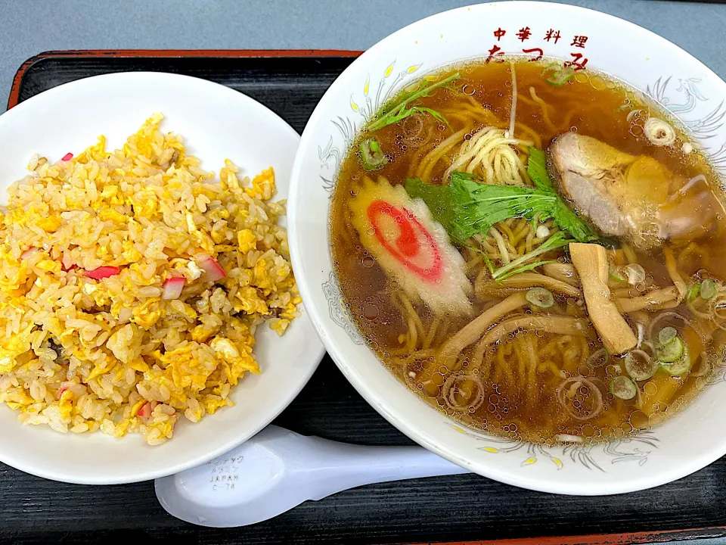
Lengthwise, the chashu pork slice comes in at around 75 millimeters.
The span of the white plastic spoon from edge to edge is 38 millimeters.
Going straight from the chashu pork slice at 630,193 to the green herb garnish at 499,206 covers 59 millimeters.
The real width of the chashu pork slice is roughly 37 millimeters.
